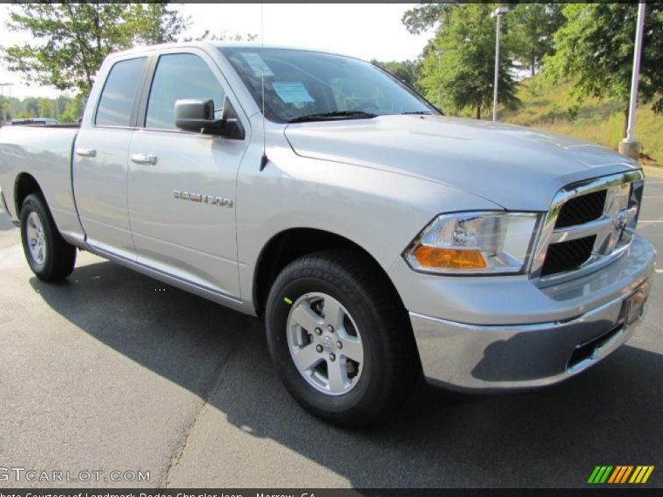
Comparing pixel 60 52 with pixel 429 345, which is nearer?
pixel 429 345

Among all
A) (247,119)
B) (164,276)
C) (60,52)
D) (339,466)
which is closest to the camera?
(339,466)

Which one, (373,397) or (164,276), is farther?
(164,276)

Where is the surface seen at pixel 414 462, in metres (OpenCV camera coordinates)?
(0.37, 0.96, 2.47)

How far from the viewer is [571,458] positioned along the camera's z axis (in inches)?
97.8

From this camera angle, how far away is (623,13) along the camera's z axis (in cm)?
1631

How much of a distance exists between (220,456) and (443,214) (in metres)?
1.50

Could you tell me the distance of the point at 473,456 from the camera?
251 cm

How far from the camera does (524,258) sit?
2.13m

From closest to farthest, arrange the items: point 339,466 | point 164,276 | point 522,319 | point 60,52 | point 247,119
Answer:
1. point 522,319
2. point 339,466
3. point 247,119
4. point 164,276
5. point 60,52

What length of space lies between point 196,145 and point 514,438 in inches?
90.7

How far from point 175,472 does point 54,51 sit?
21175mm

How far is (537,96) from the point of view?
4640cm

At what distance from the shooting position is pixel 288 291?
8.90 feet

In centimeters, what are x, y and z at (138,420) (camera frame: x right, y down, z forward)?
(-99, 89, 282)

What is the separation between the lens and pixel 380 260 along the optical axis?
90.0 inches

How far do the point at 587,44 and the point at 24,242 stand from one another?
17.1 meters

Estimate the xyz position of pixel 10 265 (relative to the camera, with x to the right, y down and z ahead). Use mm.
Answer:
(-3478, 189, 5921)

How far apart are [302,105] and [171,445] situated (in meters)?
1.93

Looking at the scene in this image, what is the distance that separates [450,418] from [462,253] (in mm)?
1093

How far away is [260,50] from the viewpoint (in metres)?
3.45

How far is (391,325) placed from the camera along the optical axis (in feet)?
7.67
